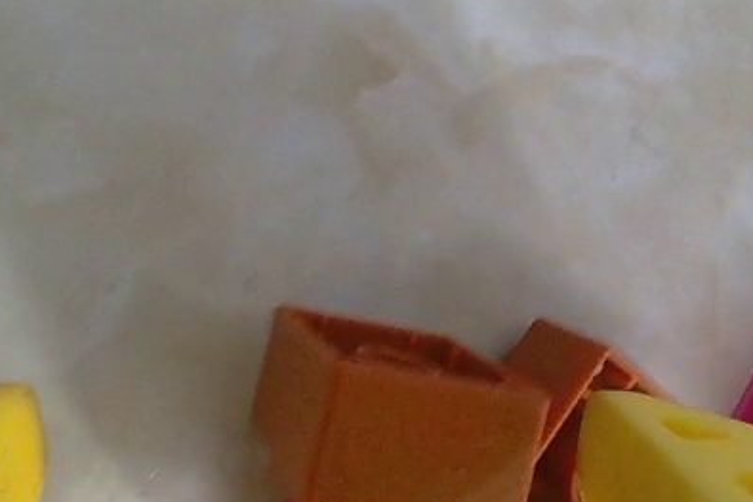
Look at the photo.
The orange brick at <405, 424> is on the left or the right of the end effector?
right
